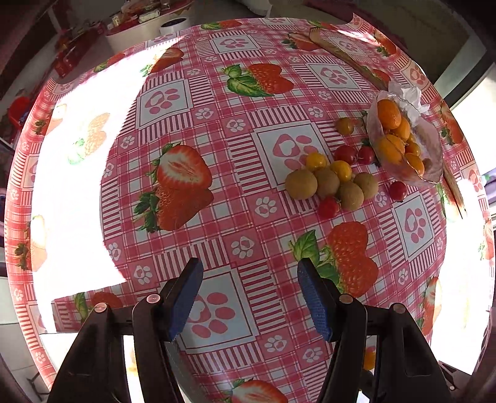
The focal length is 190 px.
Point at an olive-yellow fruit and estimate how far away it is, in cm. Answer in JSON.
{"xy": [300, 182], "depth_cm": 15.1}
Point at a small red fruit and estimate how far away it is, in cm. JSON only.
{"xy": [398, 191], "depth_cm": 16.0}
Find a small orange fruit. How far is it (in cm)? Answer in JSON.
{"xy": [402, 130], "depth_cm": 16.8}
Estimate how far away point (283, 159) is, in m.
0.180
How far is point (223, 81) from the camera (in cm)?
20.5
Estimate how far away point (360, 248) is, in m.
0.162
